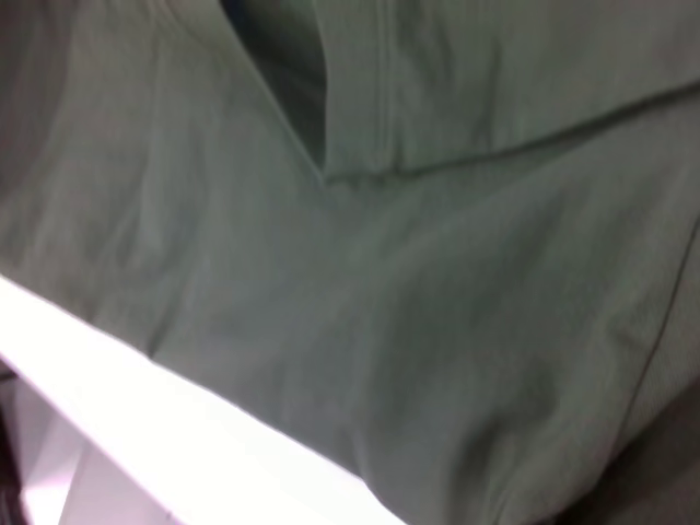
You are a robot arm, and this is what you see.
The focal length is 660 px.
Q1. Could you estimate how far the spot at (463, 325) is from the camera in centimetres? Number only.
A1. 22.6

Q2. Find the depth of the shirt at (415, 272). Give it in centimetres. Number only.
A2. 23.2

Q3. What distance is the spot at (571, 223) from the camera at in centimetres? Number only.
A3. 20.9

Q4. What's the depth of the spot at (409, 364) in this frame in centimetres? Number only.
A4. 23.4

